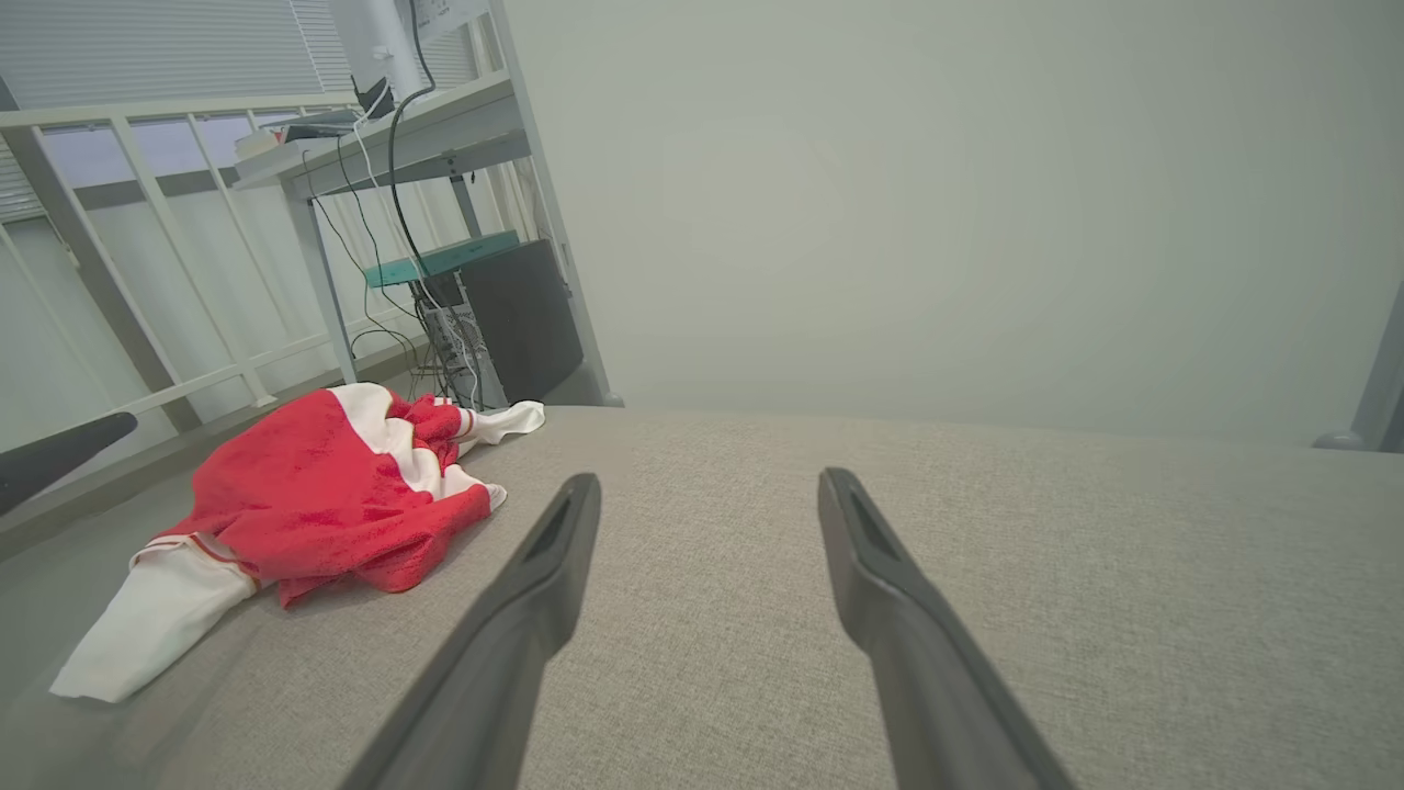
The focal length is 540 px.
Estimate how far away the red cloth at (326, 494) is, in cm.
36.3
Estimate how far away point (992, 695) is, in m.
0.064
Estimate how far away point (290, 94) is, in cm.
214.9
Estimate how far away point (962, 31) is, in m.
0.509
